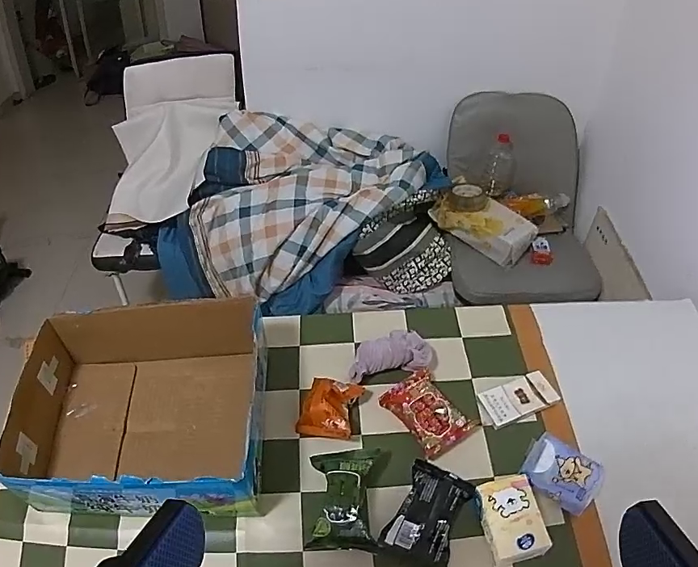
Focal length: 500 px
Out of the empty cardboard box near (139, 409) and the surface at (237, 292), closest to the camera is the empty cardboard box near (139, 409).
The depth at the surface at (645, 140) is 3.3 feet.
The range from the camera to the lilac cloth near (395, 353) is 2.2 feet.
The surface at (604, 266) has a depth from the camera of 4.0 feet.
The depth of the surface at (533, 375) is 2.2 feet.
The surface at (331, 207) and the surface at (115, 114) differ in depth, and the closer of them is the surface at (331, 207).
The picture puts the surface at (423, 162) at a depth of 4.3 feet.
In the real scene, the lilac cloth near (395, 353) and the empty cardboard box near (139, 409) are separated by 1.2 feet, point to point.
